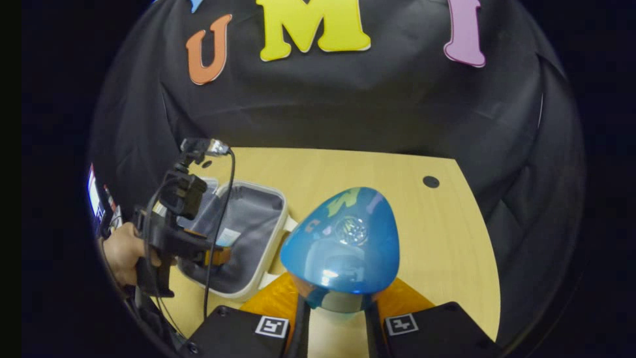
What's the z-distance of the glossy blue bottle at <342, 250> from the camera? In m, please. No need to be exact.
approx. 0.07 metres
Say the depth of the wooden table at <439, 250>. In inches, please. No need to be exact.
approx. 14 inches
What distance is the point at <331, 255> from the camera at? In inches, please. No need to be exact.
approx. 3 inches
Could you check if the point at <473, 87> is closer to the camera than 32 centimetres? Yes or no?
no
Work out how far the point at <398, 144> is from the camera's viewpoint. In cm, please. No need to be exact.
approx. 69 centimetres
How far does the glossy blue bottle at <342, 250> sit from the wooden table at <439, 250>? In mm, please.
approx. 376 millimetres
